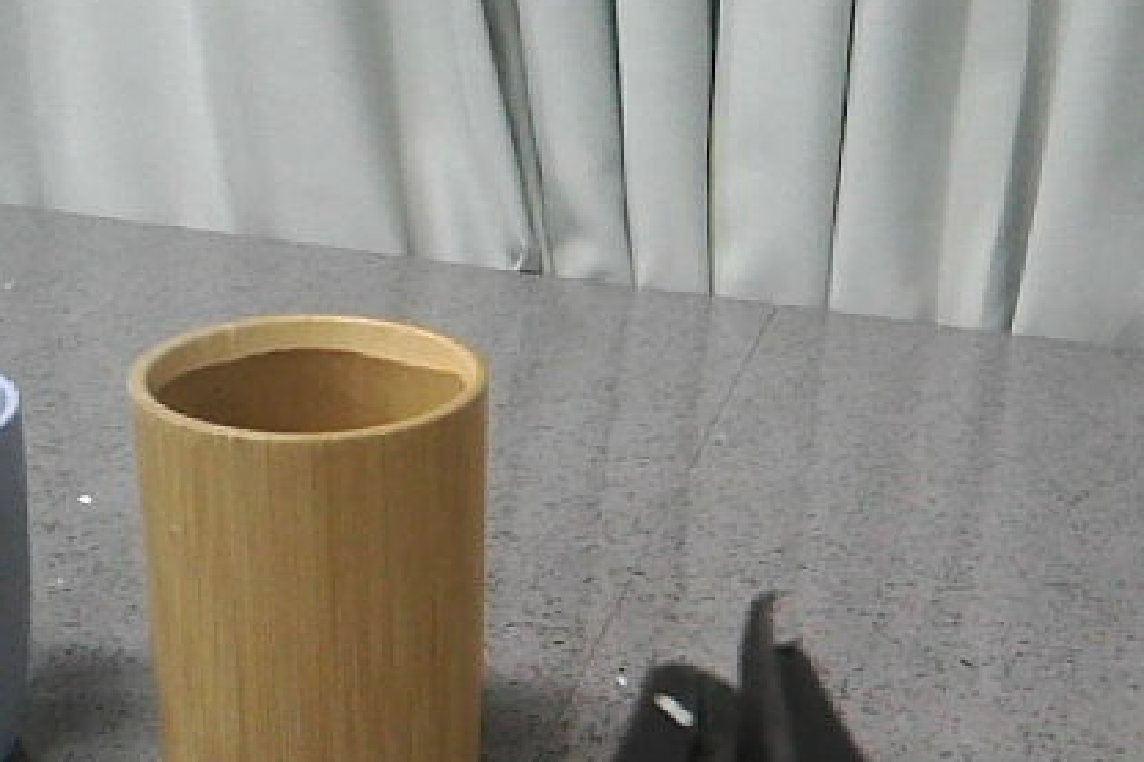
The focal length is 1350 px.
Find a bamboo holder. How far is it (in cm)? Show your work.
Pixel: (309, 449)
Edge pixels: (152, 616), (482, 616)
Size in the image = 482 - 152 = 330 px
Real size ≈ 7.6 cm
Distance from the camera = focal length * real size / size in the image = 1350 * 7.6 / 330 = 31.1 cm
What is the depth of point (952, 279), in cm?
79.3
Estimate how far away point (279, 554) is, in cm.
29.9
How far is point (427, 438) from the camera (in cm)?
30.5
